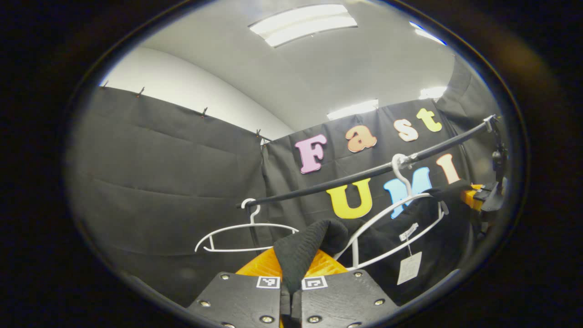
> Measure how much further back point column 199, row 133 is relative to the black rail at column 364, row 175.
70.4 cm
> Point column 260, row 135 is how far from the camera?
163.2 cm
> What depth would a depth sensor at the camera report for point column 174, row 106?
83.6 cm
> Give the 3D distance separating point column 199, row 133 and the black rail at column 364, row 175.
117.2 cm
> For this image, determine the depth of point column 315, row 204.
104.1 cm
> How far from point column 378, row 165 is point column 260, row 135?
127.9 cm
